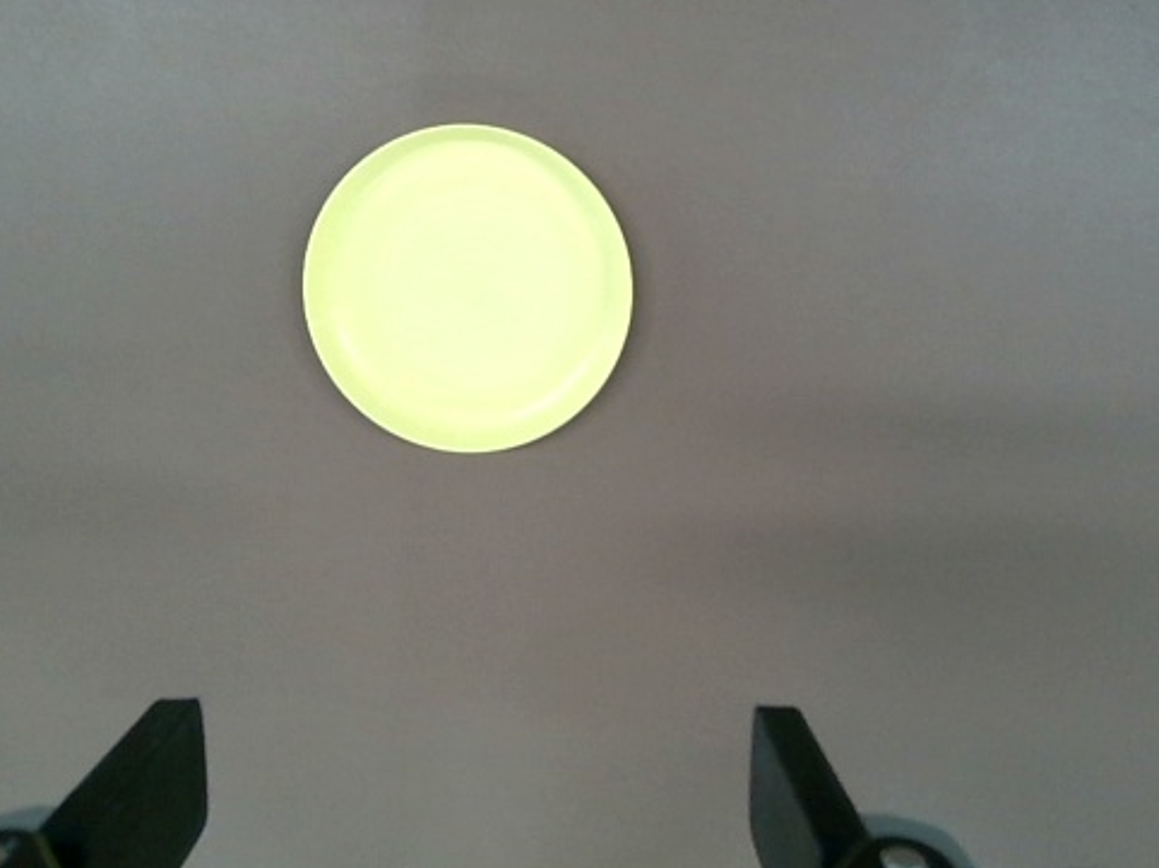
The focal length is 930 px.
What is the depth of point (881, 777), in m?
0.575
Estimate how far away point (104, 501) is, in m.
0.558
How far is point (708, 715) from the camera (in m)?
0.571
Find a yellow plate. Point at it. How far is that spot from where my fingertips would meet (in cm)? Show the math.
Where the fingertips would meet: at (488, 729), depth: about 16.4 cm
Yellow plate: at (465, 268), depth: about 52.9 cm
Ahead = object depth - fingertip depth = 52.9 - 16.4 = 36.5 cm
Right of the fingertips: about -3.7 cm
Down from the fingertips: about -12.9 cm
Distance = sqrt(ahead^2 + right^2 + down^2) = sqrt(36.5^2 + (-3.7)^2 + (-12.9)^2) = 38.9 cm
